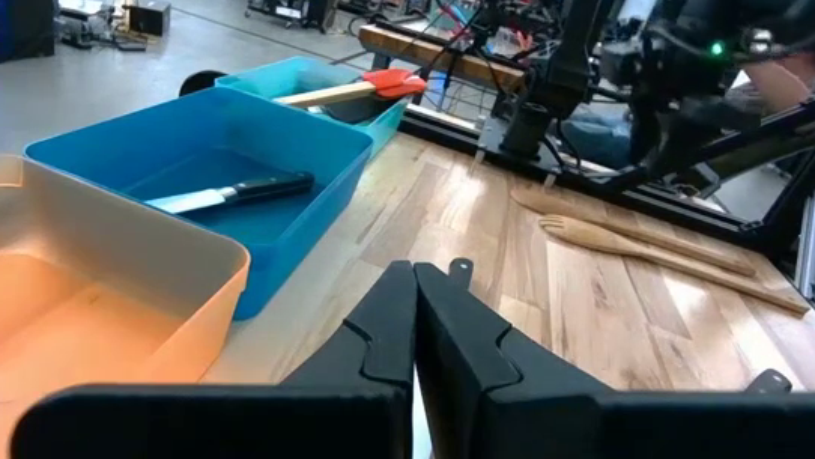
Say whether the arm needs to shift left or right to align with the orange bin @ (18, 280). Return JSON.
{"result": "left"}

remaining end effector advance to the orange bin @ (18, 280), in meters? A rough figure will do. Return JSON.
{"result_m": 0.17}

